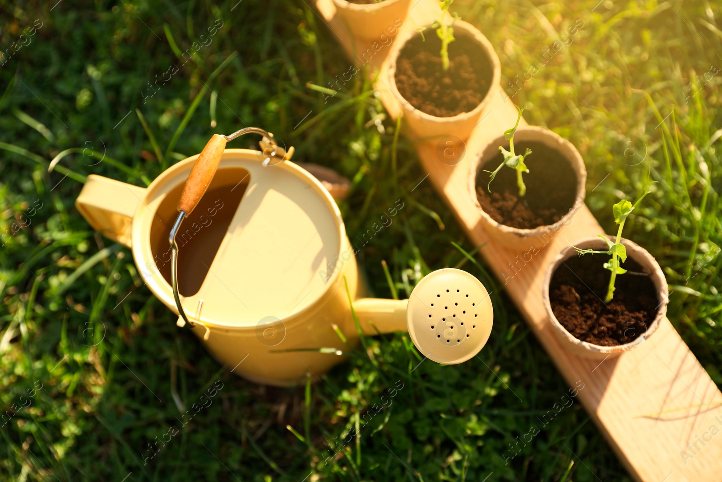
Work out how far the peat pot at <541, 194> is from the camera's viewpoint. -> 55.9 cm
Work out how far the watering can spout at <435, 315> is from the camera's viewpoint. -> 47.1 cm
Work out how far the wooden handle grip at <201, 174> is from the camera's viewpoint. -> 47.4 cm
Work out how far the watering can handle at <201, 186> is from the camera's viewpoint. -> 47.4 cm
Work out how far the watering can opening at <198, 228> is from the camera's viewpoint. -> 55.5 cm
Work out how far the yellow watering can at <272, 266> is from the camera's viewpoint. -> 51.1 cm
